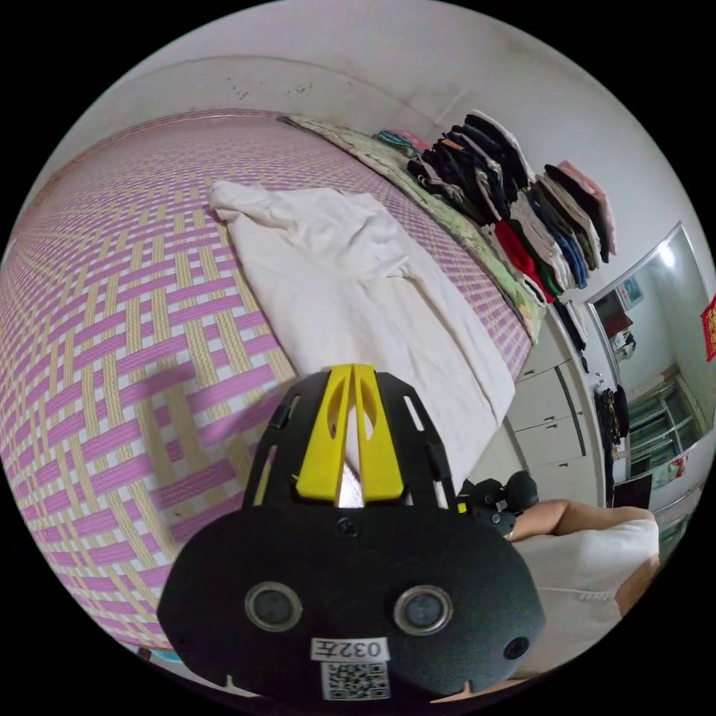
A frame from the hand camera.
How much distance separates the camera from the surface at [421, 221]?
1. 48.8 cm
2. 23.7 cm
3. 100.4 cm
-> 1
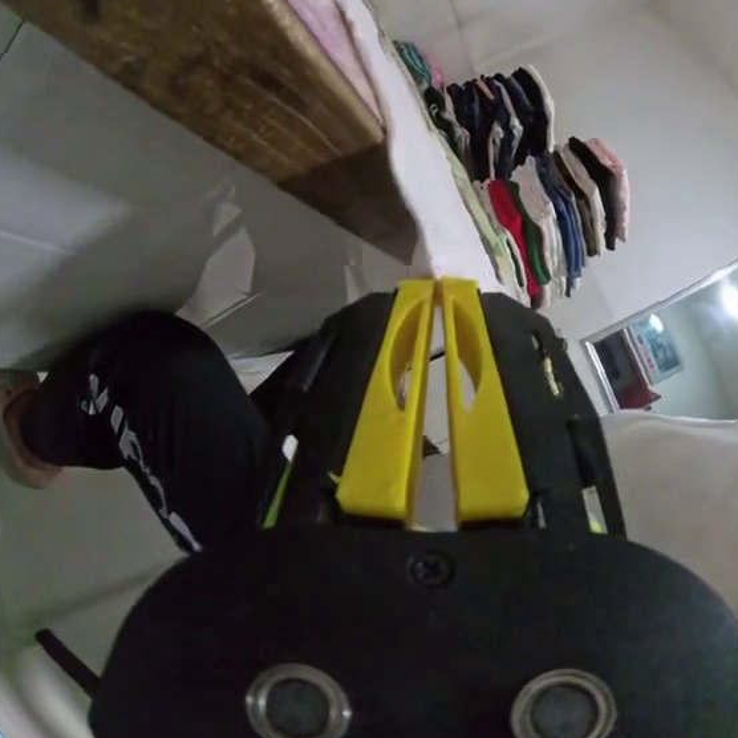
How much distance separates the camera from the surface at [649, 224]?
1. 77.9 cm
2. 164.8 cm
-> 2
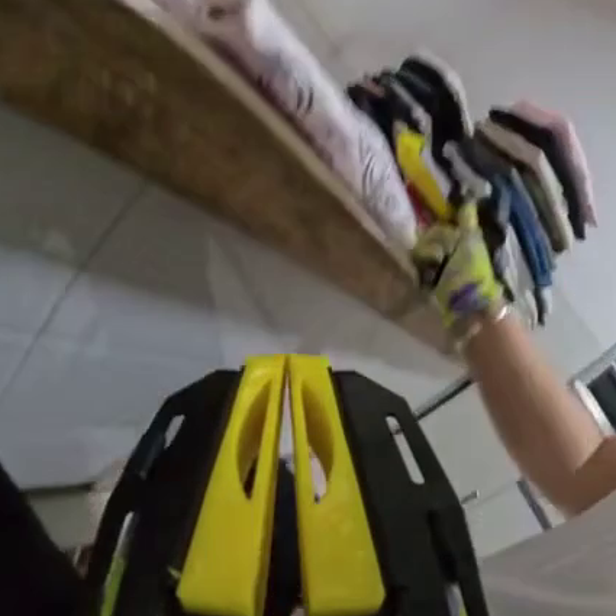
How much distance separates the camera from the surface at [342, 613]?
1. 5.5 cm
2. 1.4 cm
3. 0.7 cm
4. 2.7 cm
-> 1
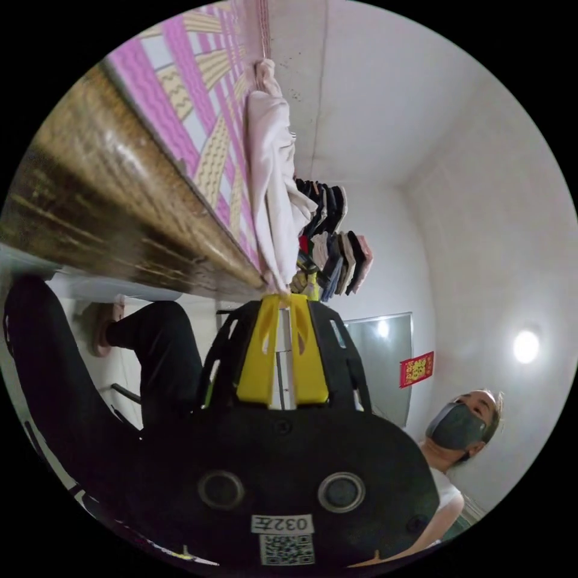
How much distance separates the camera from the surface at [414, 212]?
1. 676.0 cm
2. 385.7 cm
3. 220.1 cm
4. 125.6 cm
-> 3
